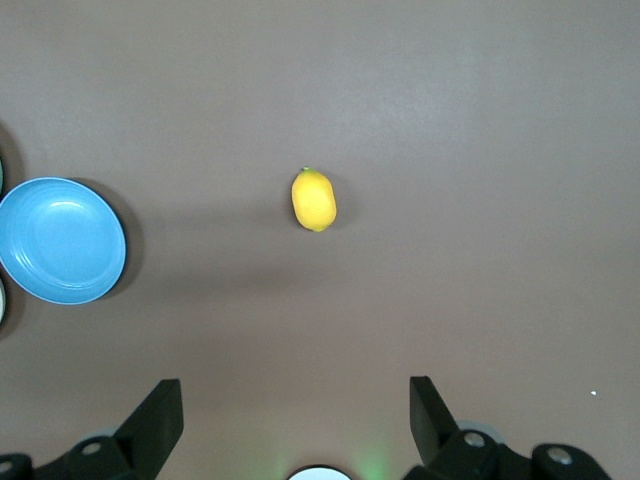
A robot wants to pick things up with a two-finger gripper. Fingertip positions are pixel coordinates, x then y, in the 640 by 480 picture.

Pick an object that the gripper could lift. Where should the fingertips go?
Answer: [[287, 204], [341, 194]]

